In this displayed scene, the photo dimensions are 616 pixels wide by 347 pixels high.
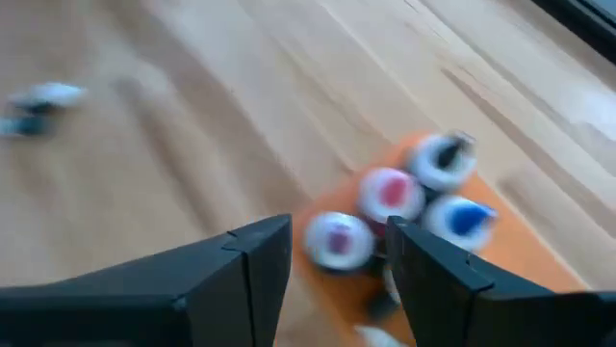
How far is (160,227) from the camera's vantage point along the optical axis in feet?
0.84

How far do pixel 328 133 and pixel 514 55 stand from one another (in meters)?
0.20

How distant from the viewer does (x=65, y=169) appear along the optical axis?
0.28 m

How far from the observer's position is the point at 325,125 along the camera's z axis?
28.6cm

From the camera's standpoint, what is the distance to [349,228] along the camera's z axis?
155 mm

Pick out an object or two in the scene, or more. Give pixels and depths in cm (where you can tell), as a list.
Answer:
- pink-capped bottle (339, 239): 15.3 cm
- orange tray (505, 260)

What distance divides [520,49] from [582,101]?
0.246ft

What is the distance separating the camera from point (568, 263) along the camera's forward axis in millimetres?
242

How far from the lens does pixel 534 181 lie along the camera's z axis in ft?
0.87

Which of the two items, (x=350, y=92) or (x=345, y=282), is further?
(x=350, y=92)

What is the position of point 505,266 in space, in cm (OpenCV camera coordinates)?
(14.9, 7.2, 24.2)

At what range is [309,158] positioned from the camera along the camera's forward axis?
0.28 meters

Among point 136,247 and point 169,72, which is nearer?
point 136,247

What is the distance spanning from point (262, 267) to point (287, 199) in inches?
7.59

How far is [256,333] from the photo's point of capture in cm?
6.5

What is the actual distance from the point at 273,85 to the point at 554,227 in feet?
0.89

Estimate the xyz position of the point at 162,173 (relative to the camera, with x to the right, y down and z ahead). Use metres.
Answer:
(-0.134, -0.001, 0.273)

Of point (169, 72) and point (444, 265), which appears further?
point (169, 72)
